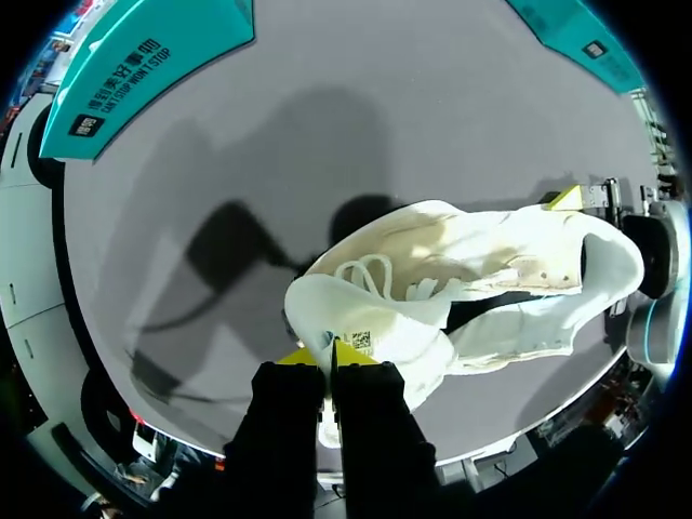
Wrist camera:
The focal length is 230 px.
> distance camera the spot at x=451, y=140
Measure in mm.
159 millimetres
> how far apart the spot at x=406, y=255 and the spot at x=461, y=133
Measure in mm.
121 millimetres
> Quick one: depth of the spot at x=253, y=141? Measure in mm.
176 millimetres
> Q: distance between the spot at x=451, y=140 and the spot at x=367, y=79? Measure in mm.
91 millimetres
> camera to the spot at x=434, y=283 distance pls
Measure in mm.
156 millimetres
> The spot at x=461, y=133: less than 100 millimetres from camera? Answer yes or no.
no
